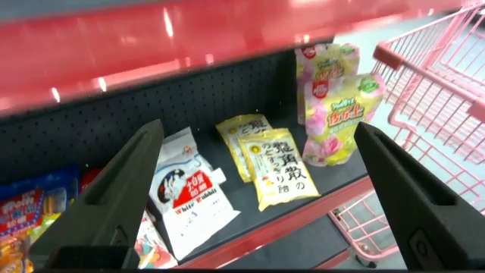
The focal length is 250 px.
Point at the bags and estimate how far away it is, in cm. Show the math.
Pixel: (276, 167)
Endpoints: (251, 175), (302, 159)
Span in pixels = √((302 − 251)² + (175 − 159)²) = 53 px
Actual span ≈ 12.3 cm
Distance from the camera = focal length × actual span ÷ span in pixels = 250 × 12.3 ÷ 53 = 58.0 cm
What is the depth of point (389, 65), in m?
0.531
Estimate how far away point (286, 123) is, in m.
0.654
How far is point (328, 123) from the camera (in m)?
0.506
